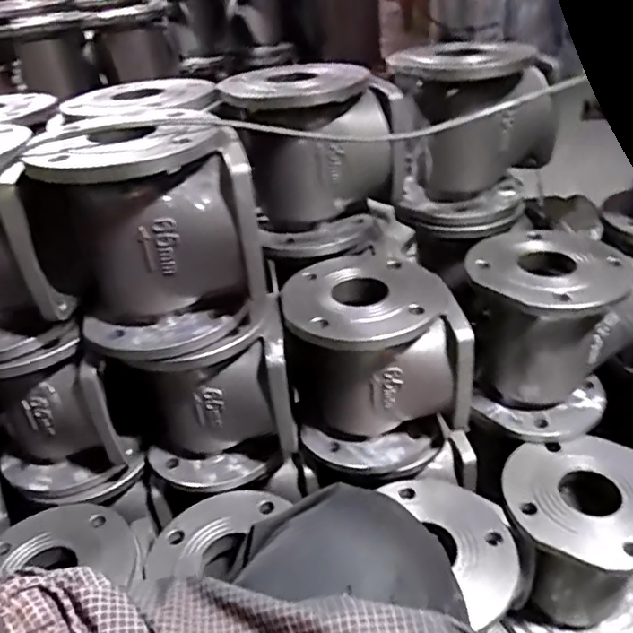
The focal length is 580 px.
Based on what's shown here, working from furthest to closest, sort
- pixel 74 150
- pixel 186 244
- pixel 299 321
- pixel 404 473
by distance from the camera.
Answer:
pixel 404 473 → pixel 299 321 → pixel 186 244 → pixel 74 150

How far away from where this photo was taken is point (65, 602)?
9.34 inches

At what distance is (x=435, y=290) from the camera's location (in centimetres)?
63.5

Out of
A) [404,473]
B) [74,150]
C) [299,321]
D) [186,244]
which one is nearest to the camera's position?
[74,150]

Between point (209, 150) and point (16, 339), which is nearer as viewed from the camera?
point (209, 150)

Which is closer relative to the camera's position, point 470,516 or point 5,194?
point 5,194

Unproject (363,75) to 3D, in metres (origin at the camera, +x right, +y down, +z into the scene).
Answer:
(0.053, -0.269, 0.651)

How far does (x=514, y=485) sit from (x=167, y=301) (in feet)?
1.397

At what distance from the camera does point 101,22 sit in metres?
1.139

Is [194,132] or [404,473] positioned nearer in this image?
[194,132]

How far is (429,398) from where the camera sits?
656 mm

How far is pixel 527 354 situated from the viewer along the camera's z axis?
0.669m

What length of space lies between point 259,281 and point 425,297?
0.586ft

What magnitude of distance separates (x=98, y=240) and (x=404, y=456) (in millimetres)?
413

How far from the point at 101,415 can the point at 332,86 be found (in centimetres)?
44.4

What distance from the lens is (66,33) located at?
3.763ft

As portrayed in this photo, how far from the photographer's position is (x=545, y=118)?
745mm

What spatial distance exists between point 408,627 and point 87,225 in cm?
44.4

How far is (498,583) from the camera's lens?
562mm

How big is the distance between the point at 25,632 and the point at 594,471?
2.027 ft

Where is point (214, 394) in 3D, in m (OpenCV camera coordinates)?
(-0.109, 0.083, 0.625)

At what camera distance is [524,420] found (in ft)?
2.337

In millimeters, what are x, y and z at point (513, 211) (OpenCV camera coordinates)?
(260, -139, 771)
